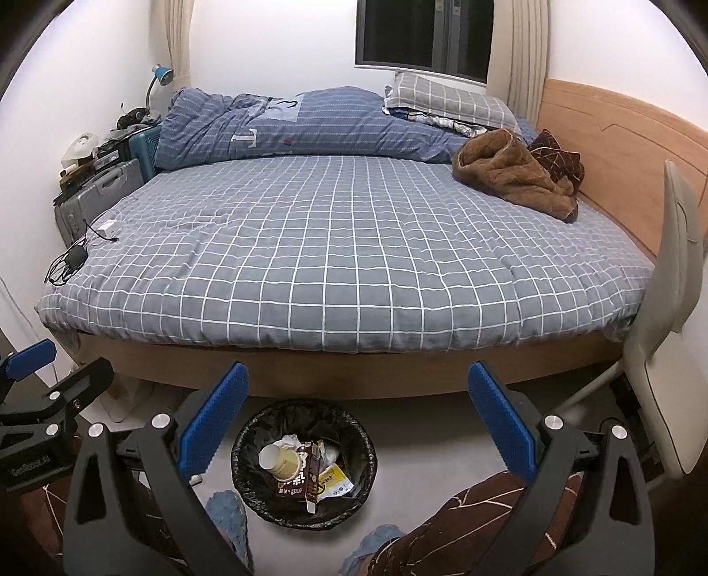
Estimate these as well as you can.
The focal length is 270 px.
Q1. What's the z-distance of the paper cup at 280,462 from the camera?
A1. ~49 cm.

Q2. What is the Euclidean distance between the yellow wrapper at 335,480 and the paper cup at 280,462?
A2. ~16 cm.

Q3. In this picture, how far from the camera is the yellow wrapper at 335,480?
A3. ~55 cm.

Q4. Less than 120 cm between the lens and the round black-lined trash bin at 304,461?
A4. Yes.

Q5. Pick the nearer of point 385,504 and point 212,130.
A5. Point 385,504.

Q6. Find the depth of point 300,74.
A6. ~111 cm.

